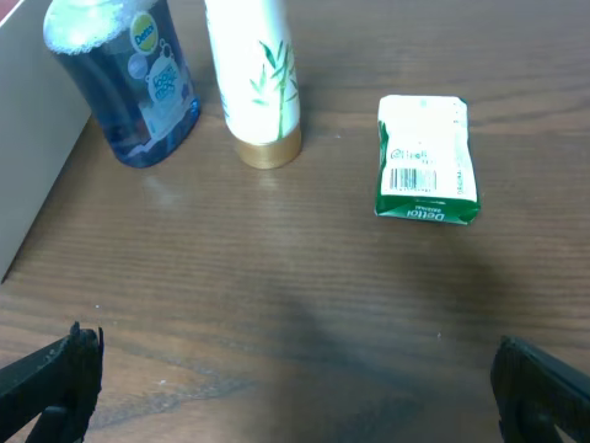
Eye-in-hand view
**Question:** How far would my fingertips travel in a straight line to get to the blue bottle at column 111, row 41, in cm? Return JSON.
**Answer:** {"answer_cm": 20.4}

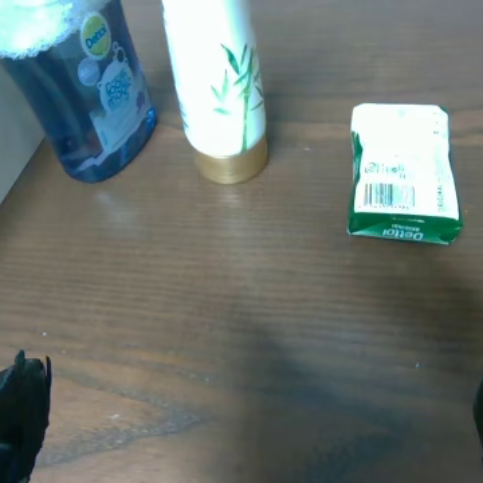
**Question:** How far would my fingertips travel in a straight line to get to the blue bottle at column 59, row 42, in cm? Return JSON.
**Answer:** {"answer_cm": 20.5}

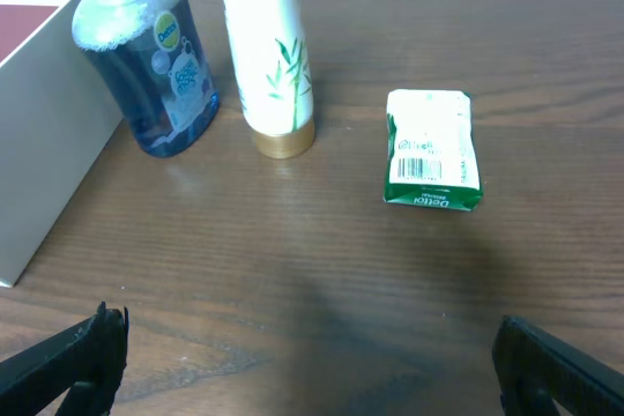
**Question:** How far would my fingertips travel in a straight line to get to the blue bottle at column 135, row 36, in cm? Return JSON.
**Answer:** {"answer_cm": 20.5}

